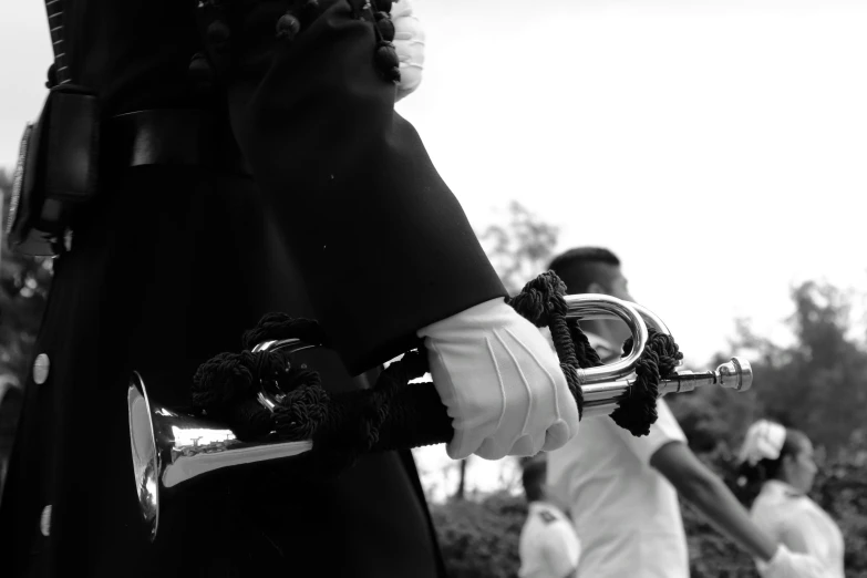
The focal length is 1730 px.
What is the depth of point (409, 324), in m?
1.37
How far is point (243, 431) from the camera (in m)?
1.35
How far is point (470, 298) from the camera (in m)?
1.37
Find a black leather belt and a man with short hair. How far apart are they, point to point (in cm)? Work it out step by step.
Black leather belt: at (172, 140), depth ≈ 155.6 cm
Man with short hair: at (641, 471), depth ≈ 336.5 cm
Offset in the image plane ≈ 80.7 cm
Depth offset = 336.5 − 155.6 = 180.9 cm
Straight-line distance = √(offset in the image plane² + depth offset²) = √(80.7² + 180.9²) = 198.1 cm
